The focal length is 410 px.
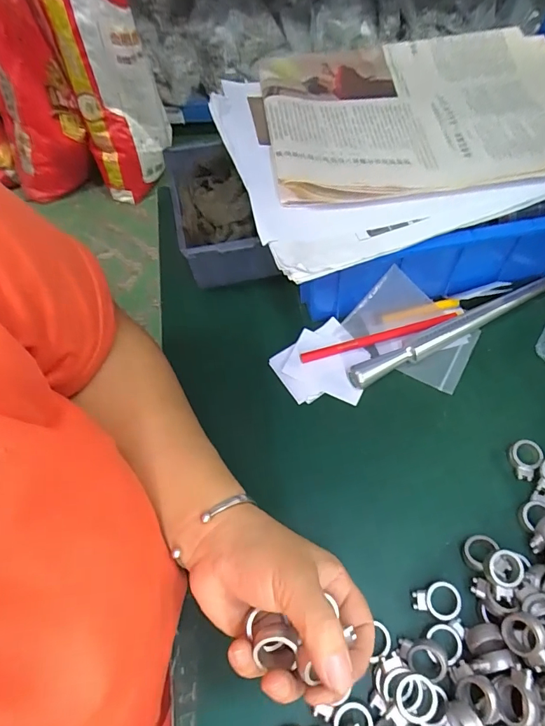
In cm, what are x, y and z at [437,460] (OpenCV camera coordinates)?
(14.3, 8.6, 32.5)

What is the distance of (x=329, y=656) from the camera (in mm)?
173

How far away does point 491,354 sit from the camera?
0.371 m

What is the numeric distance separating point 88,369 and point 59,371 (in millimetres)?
19

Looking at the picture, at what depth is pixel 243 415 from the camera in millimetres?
373

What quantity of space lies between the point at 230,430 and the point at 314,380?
8.7cm

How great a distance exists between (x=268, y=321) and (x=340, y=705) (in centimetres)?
33.2

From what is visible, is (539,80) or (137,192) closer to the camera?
(539,80)

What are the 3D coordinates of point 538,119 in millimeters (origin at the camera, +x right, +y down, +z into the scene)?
(231, -203, 357)

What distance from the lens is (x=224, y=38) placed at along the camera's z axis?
7.600 ft

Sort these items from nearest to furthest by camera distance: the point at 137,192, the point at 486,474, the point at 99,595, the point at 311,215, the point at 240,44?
the point at 99,595 → the point at 486,474 → the point at 311,215 → the point at 137,192 → the point at 240,44

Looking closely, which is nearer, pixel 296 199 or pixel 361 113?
pixel 296 199

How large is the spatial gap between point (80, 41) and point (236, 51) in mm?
810

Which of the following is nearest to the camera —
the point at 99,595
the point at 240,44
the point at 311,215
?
the point at 99,595

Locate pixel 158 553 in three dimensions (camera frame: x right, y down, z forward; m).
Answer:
(-0.064, 0.112, 0.231)

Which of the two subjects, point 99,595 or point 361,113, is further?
point 361,113

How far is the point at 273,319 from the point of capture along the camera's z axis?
0.430 metres

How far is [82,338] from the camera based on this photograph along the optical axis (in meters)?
0.247

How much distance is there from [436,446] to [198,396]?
0.221 meters

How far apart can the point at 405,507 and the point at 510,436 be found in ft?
0.378

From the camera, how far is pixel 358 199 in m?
0.354

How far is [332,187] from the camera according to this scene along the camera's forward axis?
353 mm

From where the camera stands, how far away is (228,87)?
0.473 m
